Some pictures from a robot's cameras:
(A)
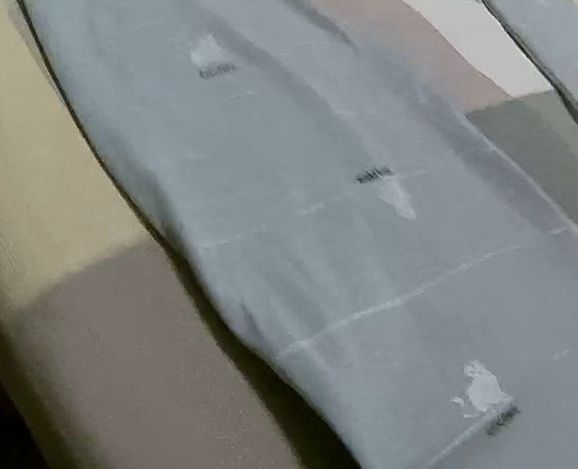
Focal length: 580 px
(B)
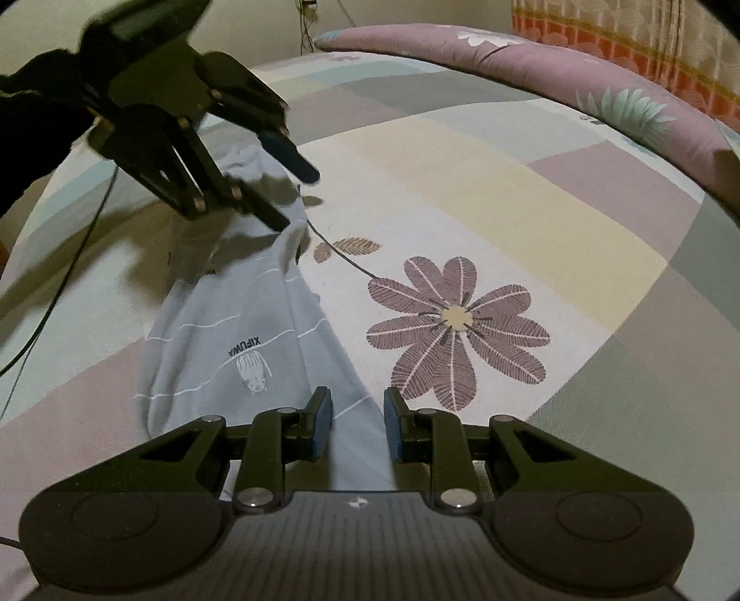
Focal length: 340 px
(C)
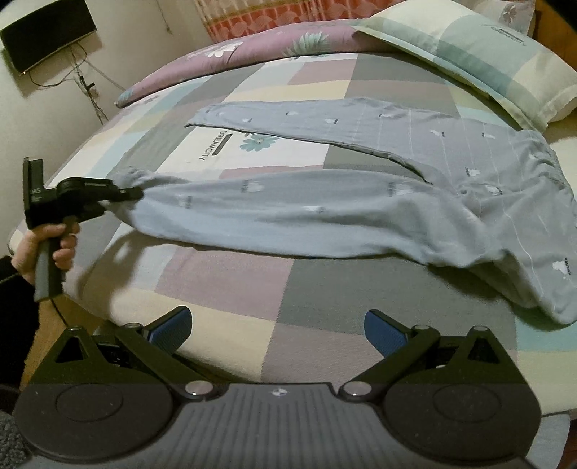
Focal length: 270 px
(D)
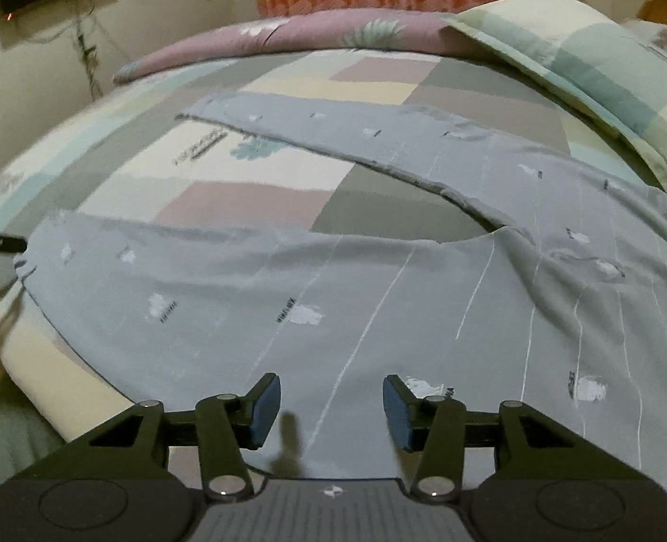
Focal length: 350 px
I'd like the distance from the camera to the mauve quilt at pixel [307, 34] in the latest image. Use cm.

83.8 cm

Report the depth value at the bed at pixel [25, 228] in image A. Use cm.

19.8 cm

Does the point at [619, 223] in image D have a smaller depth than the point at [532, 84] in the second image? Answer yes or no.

yes

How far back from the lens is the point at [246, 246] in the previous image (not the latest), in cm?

31.3 cm

